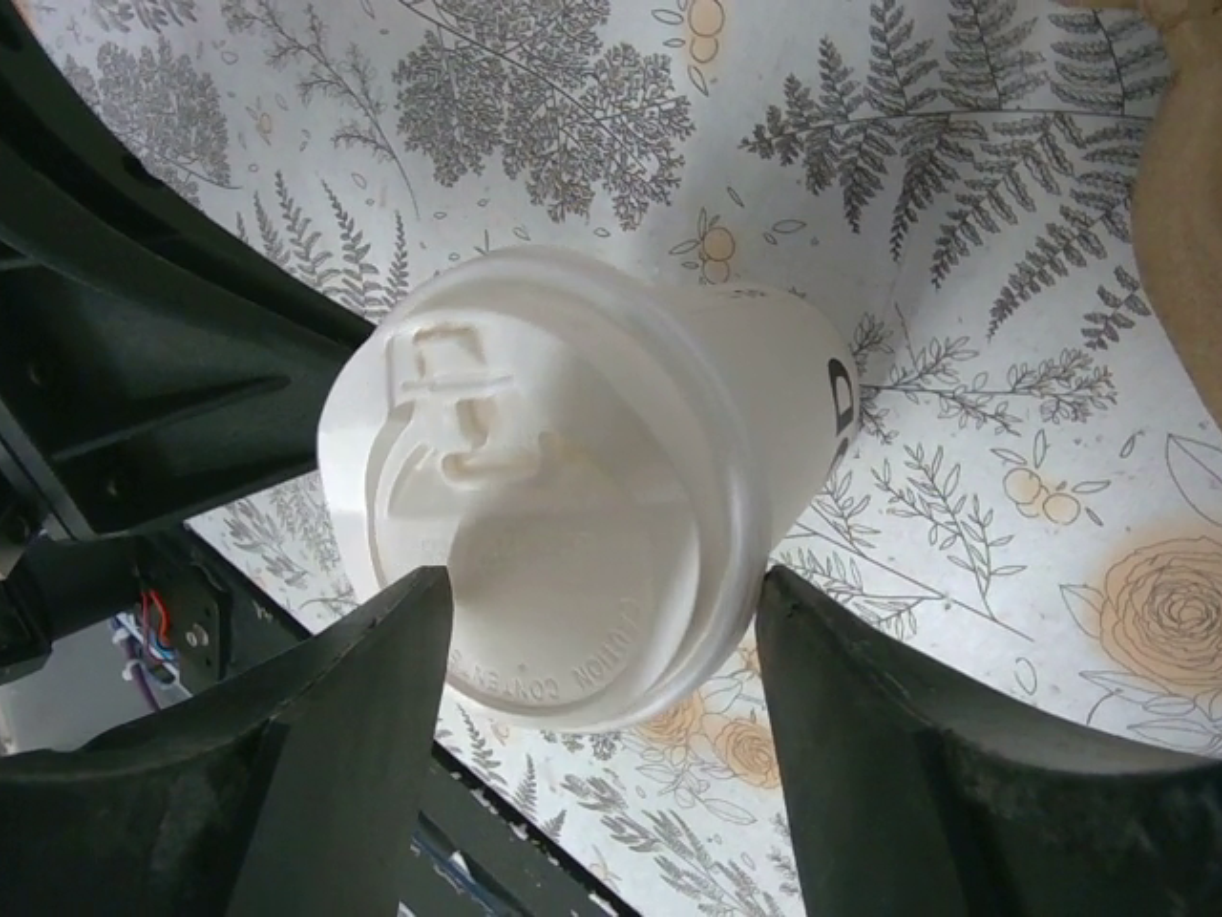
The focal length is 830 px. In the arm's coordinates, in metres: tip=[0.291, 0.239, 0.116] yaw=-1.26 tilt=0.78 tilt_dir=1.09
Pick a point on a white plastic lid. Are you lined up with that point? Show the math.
White plastic lid: at (552, 480)
Where the gripper would land if lowered straight down: (600, 569)
Gap right in the picture ≈ -0.003 m
Gap up in the picture ≈ 0.020 m
Picture right, in the arm's axes = (cos(yaw), sin(yaw)) = (cos(-1.26), sin(-1.26)) = (0.306, -0.952)
Picture up, in the arm's axes = (-sin(yaw), cos(yaw)) = (0.952, 0.306)
Move = gap right * picture right + gap up * picture up = -0.003 * (0.306, -0.952) + 0.020 * (0.952, 0.306) = (0.018, 0.009) m
Goal = tip + move = (0.291, 0.239) + (0.018, 0.009) = (0.309, 0.248) m
Length of the move = sqrt(0.018^2 + 0.009^2) = 0.02012 m
Lined up (within 0.02 m)? 0.02012 >= 0.02, so no
